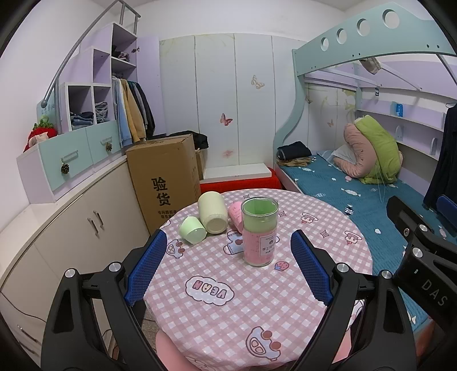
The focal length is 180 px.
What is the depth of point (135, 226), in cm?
114.0
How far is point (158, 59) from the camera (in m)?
1.315
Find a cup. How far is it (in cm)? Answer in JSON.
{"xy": [192, 231], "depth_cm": 39.4}
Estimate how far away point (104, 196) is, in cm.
81.7
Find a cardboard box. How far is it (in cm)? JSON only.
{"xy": [200, 153], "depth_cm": 153.7}
